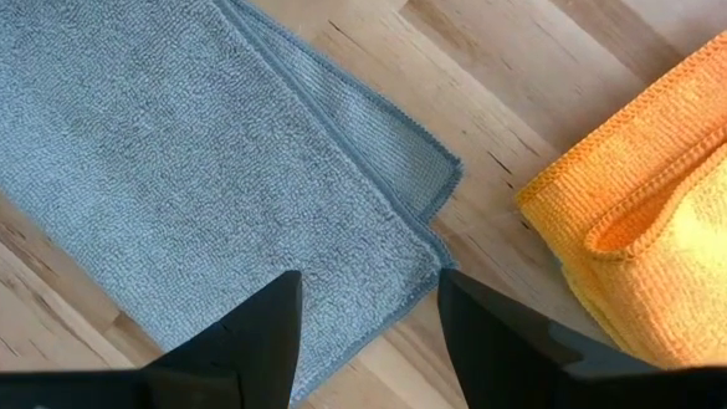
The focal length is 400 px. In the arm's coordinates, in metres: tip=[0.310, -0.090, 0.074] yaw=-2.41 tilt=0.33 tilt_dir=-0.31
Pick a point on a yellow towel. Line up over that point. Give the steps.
Yellow towel: pixel (623, 205)
Spot straight below the gripper: (386, 244)
Offset right in the image ≈ 0.084 m
Offset up in the image ≈ 0.022 m
Image right, in the arm's axes = (cos(yaw), sin(yaw)) = (cos(-2.41), sin(-2.41)) = (-0.744, -0.668)
Image up, in the arm's axes = (-sin(yaw), cos(yaw)) = (0.668, -0.744)
Move = offset right × image right + offset up × image up = 0.084 × (-0.744, -0.668) + 0.022 × (0.668, -0.744) = (-0.048, -0.072) m
Goal = tip + move = (0.310, -0.090) + (-0.048, -0.072) = (0.262, -0.162) m
Length of the move = √((-0.048)² + (-0.072)²) = 0.087 m
Lined up before the move (within 0.02 m)? 0.087 ≥ 0.02, so no
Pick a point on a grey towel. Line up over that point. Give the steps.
Grey towel: pixel (203, 159)
Spot straight below the gripper: (386, 244)
Offset right in the image ≈ -0.090 m
Offset up in the image ≈ 0.040 m
Image right, in the arm's axes = (cos(yaw), sin(yaw)) = (cos(-2.41), sin(-2.41)) = (-0.744, -0.668)
Image up, in the arm's axes = (-sin(yaw), cos(yaw)) = (0.668, -0.744)
Move = offset right × image right + offset up × image up = -0.090 × (-0.744, -0.668) + 0.040 × (0.668, -0.744) = (0.094, 0.030) m
Goal = tip + move = (0.310, -0.090) + (0.094, 0.030) = (0.404, -0.060) m
Length of the move = √(0.094² + 0.030²) = 0.099 m
Lined up before the move (within 0.02 m)? 0.099 ≥ 0.02, so no
